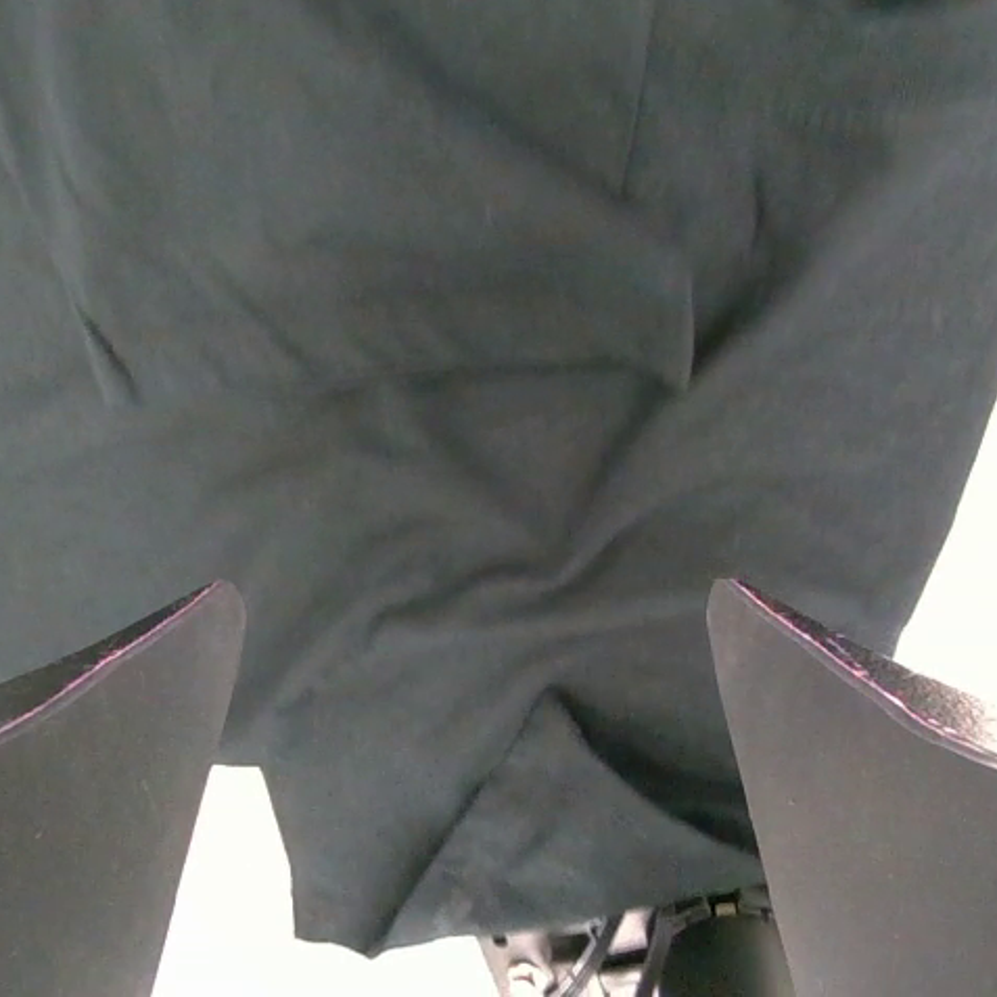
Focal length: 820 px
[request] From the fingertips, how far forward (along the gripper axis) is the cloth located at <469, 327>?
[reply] 4.7 inches.
